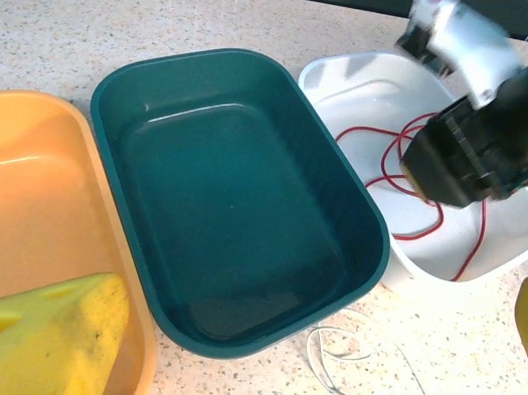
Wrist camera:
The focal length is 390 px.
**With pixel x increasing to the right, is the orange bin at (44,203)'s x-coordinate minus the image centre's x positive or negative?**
negative

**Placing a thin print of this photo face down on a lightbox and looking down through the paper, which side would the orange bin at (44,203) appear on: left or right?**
right

